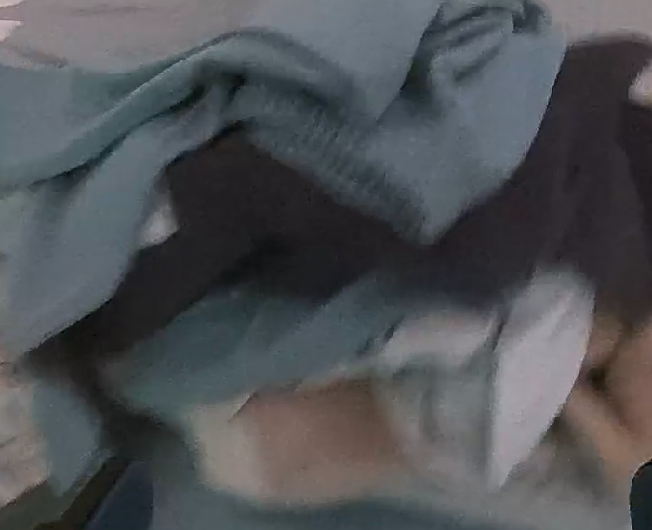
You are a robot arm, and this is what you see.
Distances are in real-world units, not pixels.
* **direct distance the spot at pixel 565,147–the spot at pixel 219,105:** 162 mm
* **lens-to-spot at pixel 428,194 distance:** 225 mm
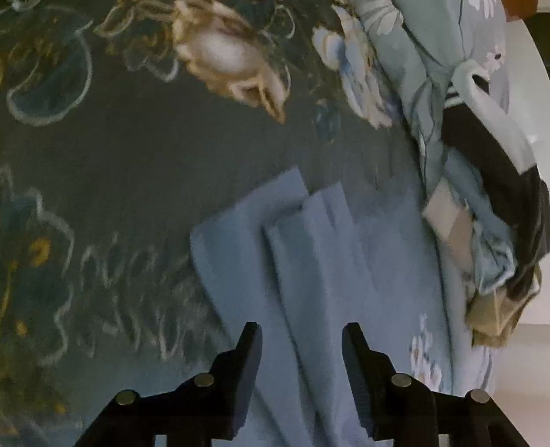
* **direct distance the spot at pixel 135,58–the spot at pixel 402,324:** 367 mm
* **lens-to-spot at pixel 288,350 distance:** 171 mm
